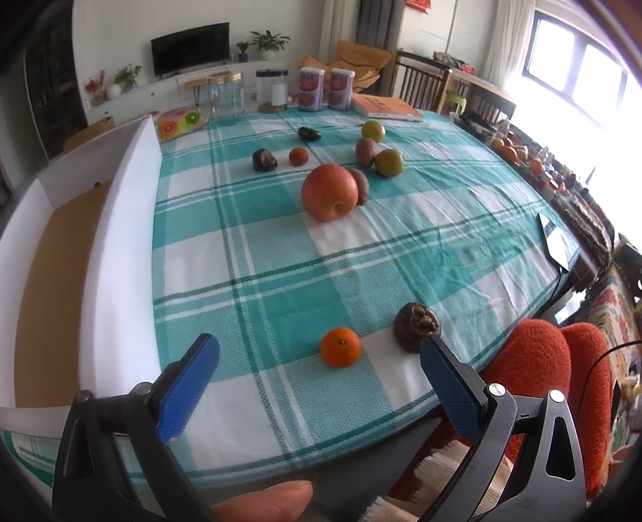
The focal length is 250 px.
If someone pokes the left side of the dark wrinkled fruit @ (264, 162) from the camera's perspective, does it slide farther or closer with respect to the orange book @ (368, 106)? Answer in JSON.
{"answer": "closer"}
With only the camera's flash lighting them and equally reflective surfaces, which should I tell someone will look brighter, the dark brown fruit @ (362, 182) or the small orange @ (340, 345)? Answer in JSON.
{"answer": "the small orange"}
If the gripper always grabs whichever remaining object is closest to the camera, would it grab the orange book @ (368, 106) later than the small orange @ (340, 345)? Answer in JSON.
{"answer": "yes"}
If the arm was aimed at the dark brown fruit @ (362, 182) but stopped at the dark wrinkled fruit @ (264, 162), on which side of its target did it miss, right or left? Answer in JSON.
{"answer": "left"}
